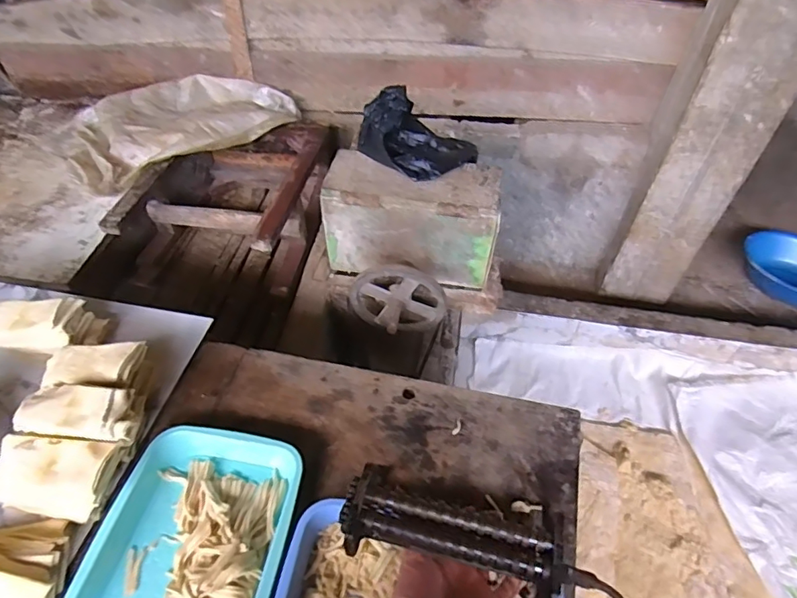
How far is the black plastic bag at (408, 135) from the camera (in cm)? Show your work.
Edge pixels: (384, 87), (475, 163)
True size ~ 23.4 cm
Size in the image = sqrt((475 - 384)**2 + (163 - 87)**2) = 119 px
Focal length ~ 520 px
Depth = focal length * true size / size in the image = 520 * 23.4 / 119 = 102.3 cm
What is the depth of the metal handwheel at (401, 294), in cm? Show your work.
Edge pixels: (348, 297), (445, 297)
True size ~ 19.7 cm
Size in the image = 445 - 348 = 97 px
Depth = focal length * true size / size in the image = 520 * 19.7 / 97 = 105.6 cm
